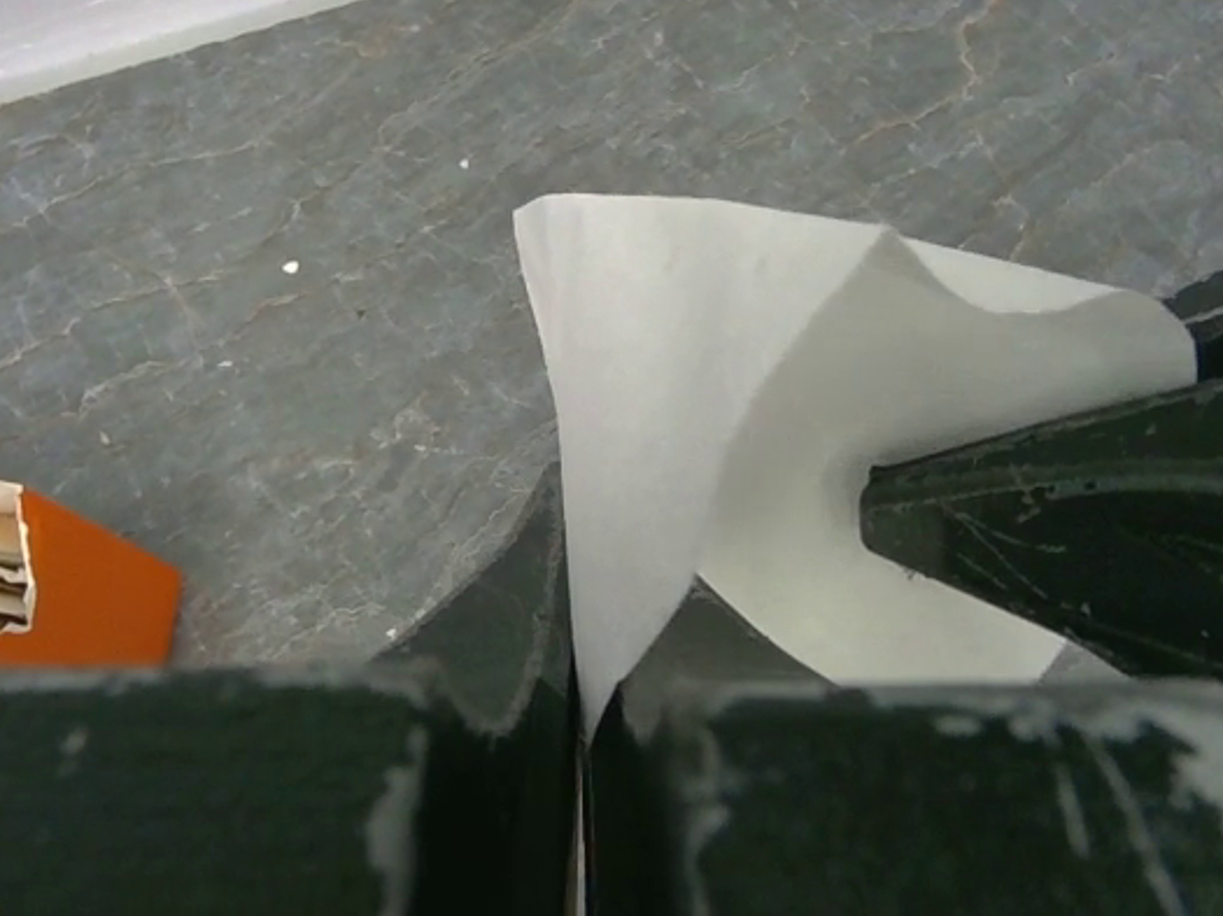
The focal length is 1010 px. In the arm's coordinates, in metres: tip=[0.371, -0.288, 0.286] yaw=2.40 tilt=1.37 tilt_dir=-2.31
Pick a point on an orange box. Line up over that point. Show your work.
Orange box: at (99, 579)
Spot straight below the gripper: (581, 733)
Error right in the image ≈ -0.162 m
Error up in the image ≈ 0.040 m
Image right, in the arm's axes = (cos(yaw), sin(yaw)) = (cos(2.40), sin(2.40)) = (-0.737, 0.675)
Image up, in the arm's axes = (-sin(yaw), cos(yaw)) = (-0.675, -0.737)
Move = error right · image right + error up · image up = -0.162 · (-0.737, 0.675) + 0.040 · (-0.675, -0.737) = (0.092, -0.139) m
New position = tip + move = (0.371, -0.288) + (0.092, -0.139) = (0.463, -0.427) m
Distance to move = √(0.092² + (-0.139)²) = 0.167 m
Lined up already (within 0.02 m)? 0.167 ≥ 0.02, so no
